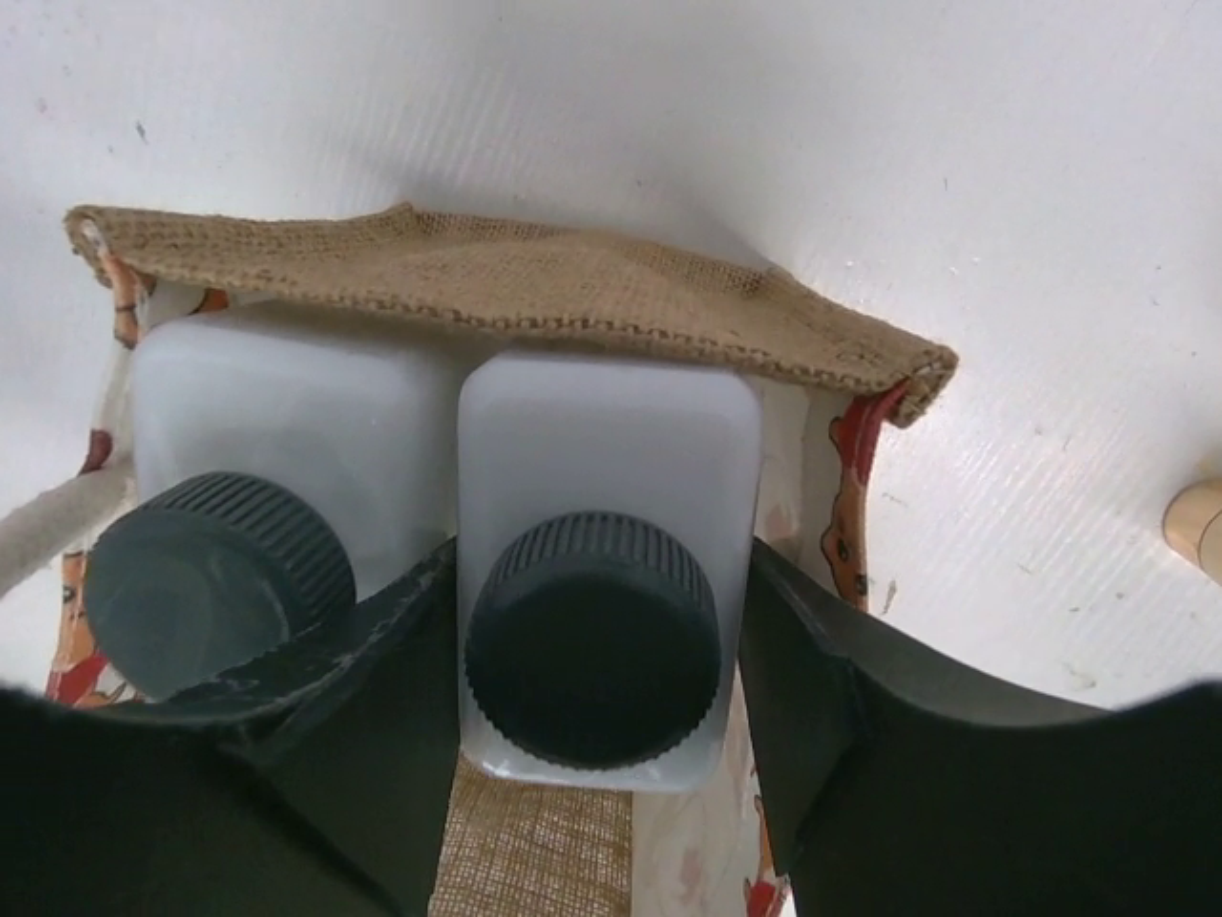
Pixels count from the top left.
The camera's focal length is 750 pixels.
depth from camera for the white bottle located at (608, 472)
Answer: It's roughly 10.7 centimetres from the lens.
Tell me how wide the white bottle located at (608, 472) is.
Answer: I'd put it at 4.3 centimetres.
